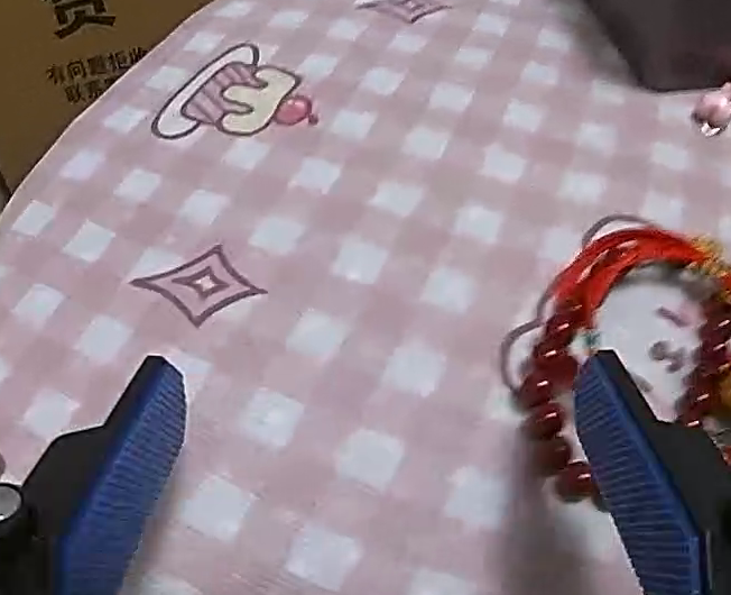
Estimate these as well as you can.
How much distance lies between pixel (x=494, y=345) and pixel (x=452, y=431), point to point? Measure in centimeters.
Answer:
approximately 2.5 cm
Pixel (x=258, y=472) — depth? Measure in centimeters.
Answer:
approximately 14.5 cm
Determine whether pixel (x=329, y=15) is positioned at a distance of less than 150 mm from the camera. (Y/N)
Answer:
N
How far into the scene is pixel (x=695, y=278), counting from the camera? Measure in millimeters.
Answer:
approximately 170 mm
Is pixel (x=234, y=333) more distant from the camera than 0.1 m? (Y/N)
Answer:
Y
